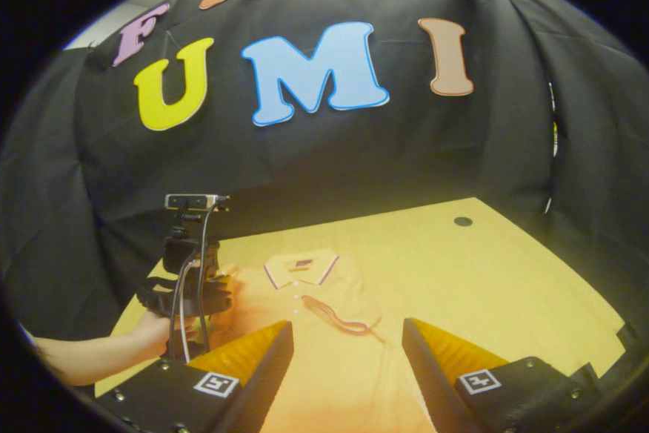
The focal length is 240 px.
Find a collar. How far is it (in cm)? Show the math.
Pixel: (304, 267)
Endpoints: (267, 274), (334, 265)
Apparent span = √((334 - 267)² + (274 - 265)²) = 68 px
Actual span ≈ 15.6 cm
Depth = focal length × actual span / apparent span = 240 × 15.6 / 68 = 55.1 cm
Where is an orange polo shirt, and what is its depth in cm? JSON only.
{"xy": [350, 356], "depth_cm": 31.1}
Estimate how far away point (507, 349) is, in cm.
25.6
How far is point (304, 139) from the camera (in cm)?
55.9
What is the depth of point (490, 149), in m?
0.618
